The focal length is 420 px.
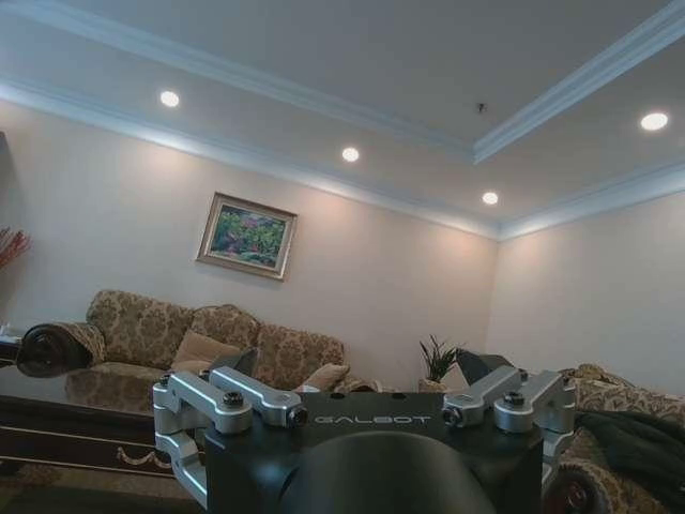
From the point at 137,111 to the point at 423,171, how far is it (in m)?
2.622

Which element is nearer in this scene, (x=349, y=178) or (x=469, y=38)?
(x=469, y=38)

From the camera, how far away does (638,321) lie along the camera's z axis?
2817mm

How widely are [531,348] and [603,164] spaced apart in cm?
165.9

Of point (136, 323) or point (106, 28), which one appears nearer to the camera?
point (106, 28)

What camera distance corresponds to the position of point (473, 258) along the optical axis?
14.801ft

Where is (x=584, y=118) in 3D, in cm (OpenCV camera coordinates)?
(155.4, -89.4, 260.4)

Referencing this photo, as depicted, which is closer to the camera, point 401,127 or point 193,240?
point 401,127

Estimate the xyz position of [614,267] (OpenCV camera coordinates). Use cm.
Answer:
(208.3, 4.9, 311.7)

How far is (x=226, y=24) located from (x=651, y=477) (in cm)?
301.0

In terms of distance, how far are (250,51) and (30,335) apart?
7.409ft

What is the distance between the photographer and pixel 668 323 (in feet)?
8.591

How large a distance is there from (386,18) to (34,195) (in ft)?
10.226

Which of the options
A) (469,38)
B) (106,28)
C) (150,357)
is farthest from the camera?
(150,357)

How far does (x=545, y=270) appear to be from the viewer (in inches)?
151.35

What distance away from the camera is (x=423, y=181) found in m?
4.023

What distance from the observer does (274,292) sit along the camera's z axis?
3871 mm

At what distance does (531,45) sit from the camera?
228.1 cm

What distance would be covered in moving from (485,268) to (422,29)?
2843 mm

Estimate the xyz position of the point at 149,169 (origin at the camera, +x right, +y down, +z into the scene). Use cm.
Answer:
(-168.2, -81.4, 373.2)

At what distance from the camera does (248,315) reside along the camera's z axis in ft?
11.931

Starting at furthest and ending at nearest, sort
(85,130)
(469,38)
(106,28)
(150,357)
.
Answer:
(85,130) > (150,357) > (106,28) > (469,38)

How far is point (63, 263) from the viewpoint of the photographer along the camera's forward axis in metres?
3.424
